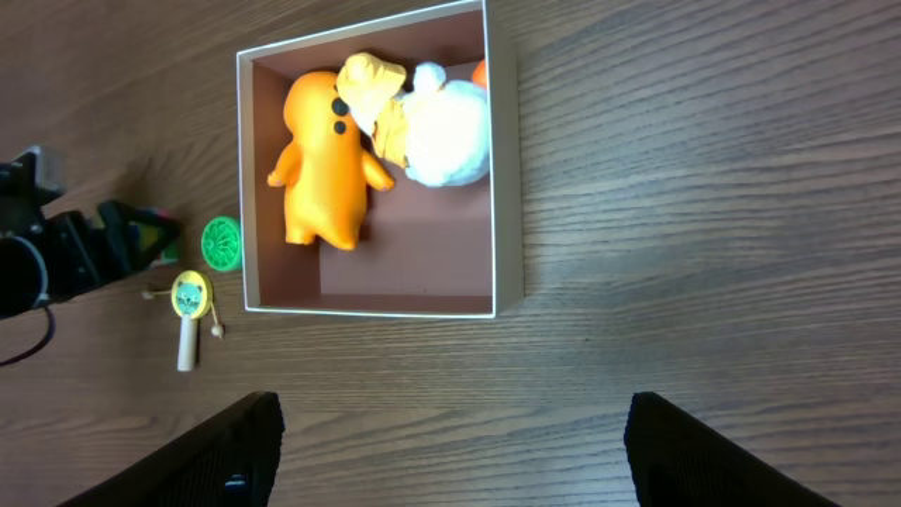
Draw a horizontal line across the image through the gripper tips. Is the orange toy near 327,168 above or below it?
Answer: In the image, the orange toy near 327,168 is above the gripper tips.
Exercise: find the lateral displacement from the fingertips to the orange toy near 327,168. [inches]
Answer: That's 3.6 inches left.
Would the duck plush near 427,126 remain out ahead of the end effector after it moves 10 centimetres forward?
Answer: Yes
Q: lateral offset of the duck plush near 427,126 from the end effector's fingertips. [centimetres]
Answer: 1.5 centimetres left or so.
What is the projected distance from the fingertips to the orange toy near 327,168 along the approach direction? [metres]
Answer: Roughly 0.270 metres.
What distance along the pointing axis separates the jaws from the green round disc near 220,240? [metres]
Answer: Estimated 0.326 metres.
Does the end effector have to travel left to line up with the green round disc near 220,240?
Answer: Yes
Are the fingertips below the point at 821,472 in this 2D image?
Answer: No.
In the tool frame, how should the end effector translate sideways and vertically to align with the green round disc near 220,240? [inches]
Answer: Shift 8.6 inches left and 3.9 inches down.
